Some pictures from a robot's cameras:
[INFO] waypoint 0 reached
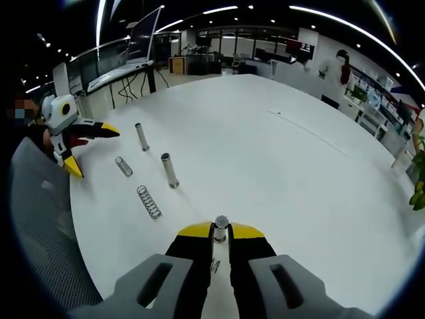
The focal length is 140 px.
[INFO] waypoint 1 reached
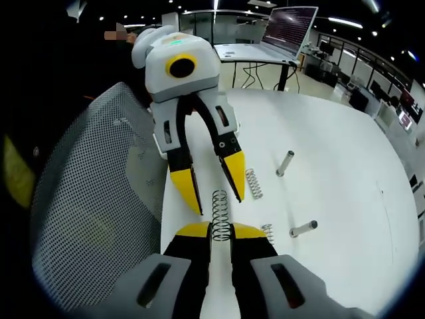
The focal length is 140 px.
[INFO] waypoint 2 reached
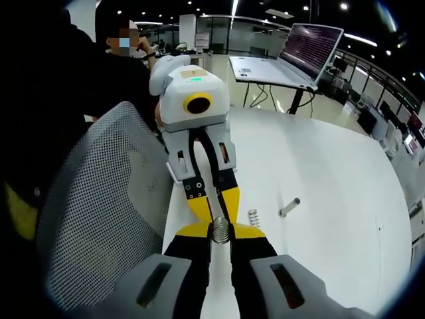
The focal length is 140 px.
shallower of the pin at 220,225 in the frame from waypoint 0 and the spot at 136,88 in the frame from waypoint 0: The pin at 220,225 in the frame from waypoint 0.
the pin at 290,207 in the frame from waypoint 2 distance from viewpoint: 19.8 centimeters.
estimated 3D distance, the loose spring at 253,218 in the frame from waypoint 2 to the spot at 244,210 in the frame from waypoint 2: 2.1 centimeters.
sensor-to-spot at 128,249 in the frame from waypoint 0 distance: 12.6 centimeters.
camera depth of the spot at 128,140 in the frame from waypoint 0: 27.9 centimeters.
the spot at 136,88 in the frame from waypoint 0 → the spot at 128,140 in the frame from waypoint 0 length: 374.8 centimeters.
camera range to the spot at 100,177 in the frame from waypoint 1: 14.3 centimeters.
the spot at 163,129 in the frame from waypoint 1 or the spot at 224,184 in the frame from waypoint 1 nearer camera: The spot at 163,129 in the frame from waypoint 1.
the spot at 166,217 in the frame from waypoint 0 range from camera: 16.6 centimeters.
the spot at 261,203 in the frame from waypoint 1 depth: 21.2 centimeters.
